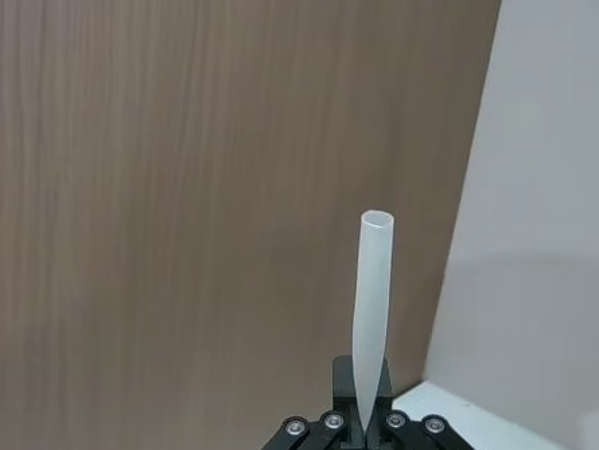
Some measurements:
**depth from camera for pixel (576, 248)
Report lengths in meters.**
0.642

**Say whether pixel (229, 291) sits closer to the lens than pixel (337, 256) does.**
yes

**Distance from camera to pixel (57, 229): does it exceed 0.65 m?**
no

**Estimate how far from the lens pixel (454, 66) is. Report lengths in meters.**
0.627

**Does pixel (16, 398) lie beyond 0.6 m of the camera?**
no

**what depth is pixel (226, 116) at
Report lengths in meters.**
0.403

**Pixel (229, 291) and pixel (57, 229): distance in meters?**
0.160

